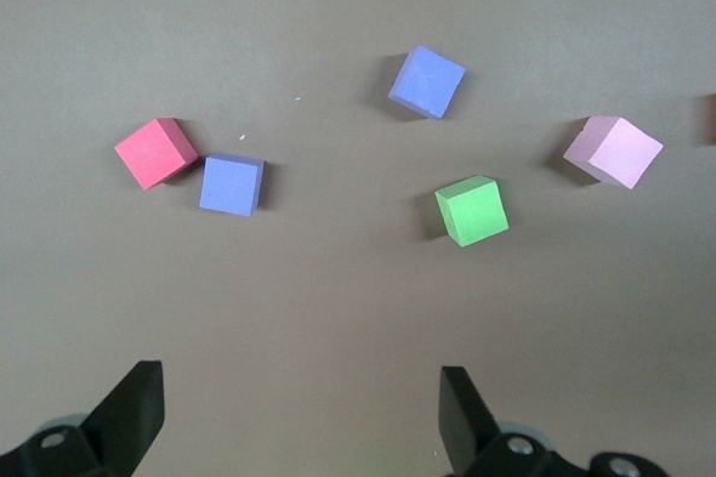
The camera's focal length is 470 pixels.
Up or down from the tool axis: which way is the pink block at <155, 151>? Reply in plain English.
In the gripper's own frame, the vertical direction toward the pink block at <155, 151> is up.
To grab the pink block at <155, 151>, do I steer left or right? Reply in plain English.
To grasp the pink block at <155, 151>, the jaws have to slide left.
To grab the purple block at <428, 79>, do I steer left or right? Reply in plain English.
To grasp the purple block at <428, 79>, the jaws have to slide right.
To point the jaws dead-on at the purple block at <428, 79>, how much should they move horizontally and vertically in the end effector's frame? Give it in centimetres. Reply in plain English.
To center the purple block at <428, 79> on the tool axis, the gripper moves 11.6 cm right and 17.5 cm up.
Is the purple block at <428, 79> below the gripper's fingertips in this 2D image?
No.
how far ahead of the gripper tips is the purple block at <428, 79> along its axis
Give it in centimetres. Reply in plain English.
The approach-axis offset between the TCP and the purple block at <428, 79> is 36.6 cm.
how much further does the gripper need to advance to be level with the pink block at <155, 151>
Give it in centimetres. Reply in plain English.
Moving straight along its axis, the tool tip reaches the level of the pink block at <155, 151> after 37.2 cm.
